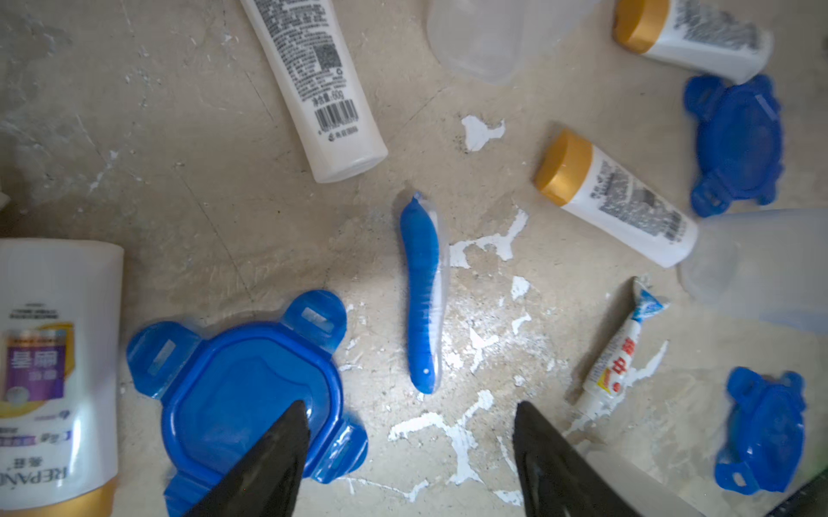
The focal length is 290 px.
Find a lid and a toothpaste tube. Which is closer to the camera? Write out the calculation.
Lid: at (737, 112), depth ≈ 23.0 cm
Toothpaste tube: at (605, 383), depth ≈ 19.7 cm
Depths: 19.7 < 23.0
Closer: toothpaste tube
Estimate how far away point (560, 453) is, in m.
0.072
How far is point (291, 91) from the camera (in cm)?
13.5
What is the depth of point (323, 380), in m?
0.159
